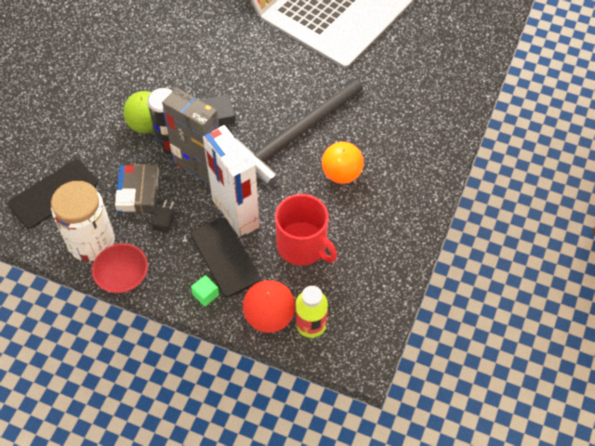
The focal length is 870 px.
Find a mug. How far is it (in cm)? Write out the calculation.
Location: (301, 224)
Endpoints: (295, 196), (309, 263)
Span in pixels = sqrt((309 - 295)^2 + (263 - 196)^2) = 68 px
True span ≈ 11.7 cm
Depth = focal length * true span / span in pixels = 870 * 11.7 / 68 = 149.7 cm
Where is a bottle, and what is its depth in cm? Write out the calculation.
Location: (310, 312)
Endpoints: (296, 311), (326, 311)
Span in pixels = 326 - 296 = 30 px
True span ≈ 4.8 cm
Depth = focal length * true span / span in pixels = 870 * 4.8 / 30 = 139.2 cm
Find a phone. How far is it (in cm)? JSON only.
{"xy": [41, 192], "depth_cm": 155.3}
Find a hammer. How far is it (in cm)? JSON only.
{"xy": [297, 132], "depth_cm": 160.8}
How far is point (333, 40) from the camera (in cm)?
173.9
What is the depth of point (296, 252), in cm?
144.9
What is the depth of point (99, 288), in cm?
146.3
